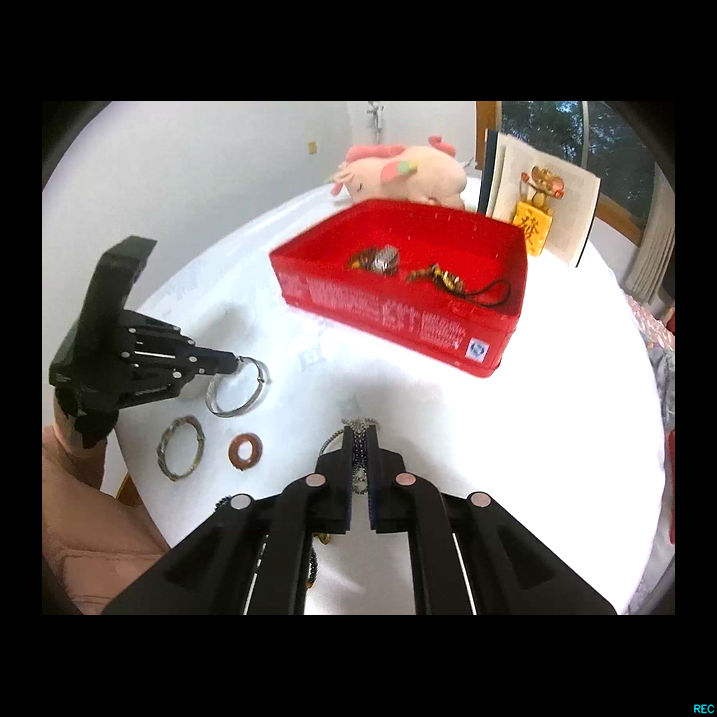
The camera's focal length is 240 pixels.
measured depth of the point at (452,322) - 164 millimetres.
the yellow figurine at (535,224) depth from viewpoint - 277 millimetres.
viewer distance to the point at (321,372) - 211 millimetres.
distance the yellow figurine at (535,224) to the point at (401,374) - 380 millimetres.
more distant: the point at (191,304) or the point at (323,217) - The point at (323,217).
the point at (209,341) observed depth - 261 millimetres.
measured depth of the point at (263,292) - 303 millimetres.
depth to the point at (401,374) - 200 millimetres.
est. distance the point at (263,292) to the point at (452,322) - 251 millimetres.
